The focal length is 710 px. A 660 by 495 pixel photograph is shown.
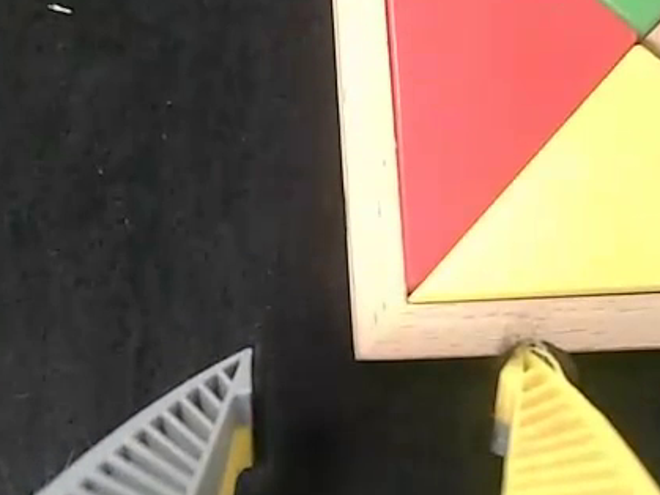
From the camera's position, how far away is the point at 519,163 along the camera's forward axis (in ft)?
0.452

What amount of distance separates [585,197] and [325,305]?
0.053 m

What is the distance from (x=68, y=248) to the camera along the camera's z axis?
5.48 inches

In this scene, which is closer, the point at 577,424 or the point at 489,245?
the point at 577,424

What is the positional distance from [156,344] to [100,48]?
6.2cm

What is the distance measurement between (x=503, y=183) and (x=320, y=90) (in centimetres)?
4.0

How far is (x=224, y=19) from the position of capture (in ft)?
0.480

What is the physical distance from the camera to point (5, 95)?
143 millimetres

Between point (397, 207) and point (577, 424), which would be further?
point (397, 207)

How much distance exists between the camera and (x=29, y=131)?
5.59 inches

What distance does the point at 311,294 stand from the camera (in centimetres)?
13.9

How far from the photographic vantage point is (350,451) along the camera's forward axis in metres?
0.135

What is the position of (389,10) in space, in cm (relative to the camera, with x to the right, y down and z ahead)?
(1.2, -4.7, 14.2)

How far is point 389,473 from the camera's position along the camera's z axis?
135 mm

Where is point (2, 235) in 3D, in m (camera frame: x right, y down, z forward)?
(-0.065, -0.002, 0.139)

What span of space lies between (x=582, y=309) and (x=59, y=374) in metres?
0.099

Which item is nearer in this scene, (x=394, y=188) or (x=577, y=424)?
(x=577, y=424)

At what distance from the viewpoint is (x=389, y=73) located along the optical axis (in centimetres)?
14.0

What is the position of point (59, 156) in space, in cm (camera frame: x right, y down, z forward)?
(-5.4, -1.8, 14.2)

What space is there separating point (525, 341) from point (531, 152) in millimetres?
36

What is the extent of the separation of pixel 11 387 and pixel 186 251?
0.138 feet
